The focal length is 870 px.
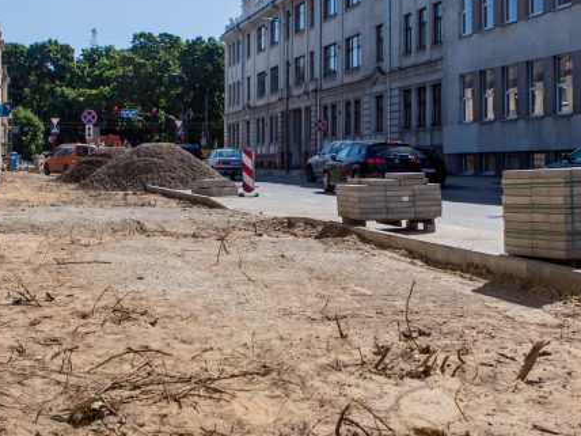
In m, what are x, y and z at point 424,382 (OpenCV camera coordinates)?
(0.71, 0.87, 4.67)

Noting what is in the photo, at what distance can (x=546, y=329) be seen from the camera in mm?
6004

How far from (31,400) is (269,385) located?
3.86 ft

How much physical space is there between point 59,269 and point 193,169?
71.1 feet

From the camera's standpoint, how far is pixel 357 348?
5.37 meters

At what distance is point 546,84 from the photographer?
30.7 m

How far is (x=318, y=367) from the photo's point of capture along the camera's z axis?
16.1 ft

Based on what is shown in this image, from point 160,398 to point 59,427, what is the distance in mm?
551

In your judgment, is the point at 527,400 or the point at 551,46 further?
the point at 551,46

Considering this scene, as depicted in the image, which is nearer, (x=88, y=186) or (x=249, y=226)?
(x=249, y=226)

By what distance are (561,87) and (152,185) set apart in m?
14.5

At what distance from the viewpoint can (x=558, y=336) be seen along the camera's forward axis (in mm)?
5773

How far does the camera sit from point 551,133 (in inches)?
1194

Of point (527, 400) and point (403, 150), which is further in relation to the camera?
point (403, 150)

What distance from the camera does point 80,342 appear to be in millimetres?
5323

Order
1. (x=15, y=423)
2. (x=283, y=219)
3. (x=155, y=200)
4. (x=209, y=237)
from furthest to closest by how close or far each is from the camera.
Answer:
(x=155, y=200), (x=283, y=219), (x=209, y=237), (x=15, y=423)

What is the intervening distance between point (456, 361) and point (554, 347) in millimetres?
763

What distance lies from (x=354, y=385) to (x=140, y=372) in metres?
1.14

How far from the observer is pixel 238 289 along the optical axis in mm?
7358

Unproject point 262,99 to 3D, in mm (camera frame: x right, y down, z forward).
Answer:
(-2112, -9010, 65659)

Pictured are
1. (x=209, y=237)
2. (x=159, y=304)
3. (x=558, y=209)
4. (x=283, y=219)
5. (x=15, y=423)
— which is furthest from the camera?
(x=283, y=219)

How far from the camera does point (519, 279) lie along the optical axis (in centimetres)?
812

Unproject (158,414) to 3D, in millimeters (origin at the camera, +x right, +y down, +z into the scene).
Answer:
(-606, 899, 4048)
